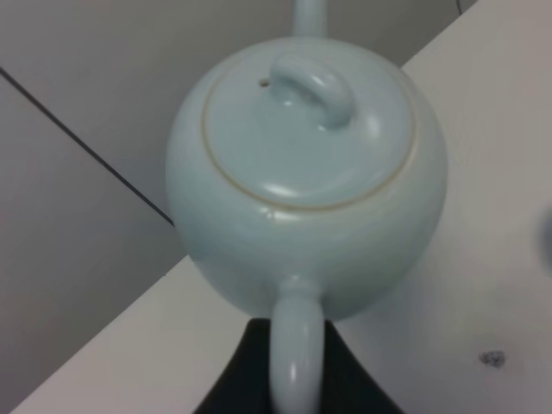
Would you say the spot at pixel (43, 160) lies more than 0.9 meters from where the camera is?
No.
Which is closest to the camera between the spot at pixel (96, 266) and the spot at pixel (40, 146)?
The spot at pixel (40, 146).
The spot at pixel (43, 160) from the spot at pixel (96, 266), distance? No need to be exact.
0.14 meters.
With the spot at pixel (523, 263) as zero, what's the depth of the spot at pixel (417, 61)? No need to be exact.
0.09 meters.
